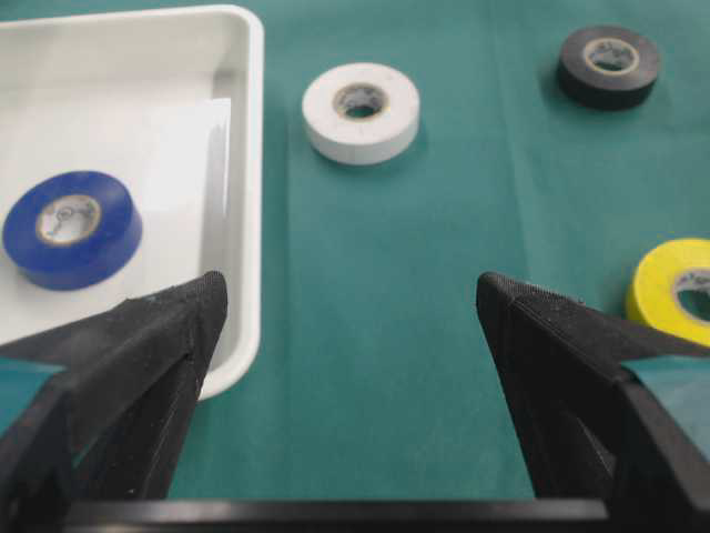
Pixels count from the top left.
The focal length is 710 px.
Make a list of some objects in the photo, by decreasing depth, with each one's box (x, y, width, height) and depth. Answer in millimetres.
- white plastic tray: [0, 7, 263, 392], 488 mm
- black tape roll: [557, 26, 103, 84], 478 mm
- white tape roll: [302, 63, 117, 101], 475 mm
- blue tape roll: [3, 171, 139, 119], 416 mm
- yellow tape roll: [626, 239, 84, 106], 375 mm

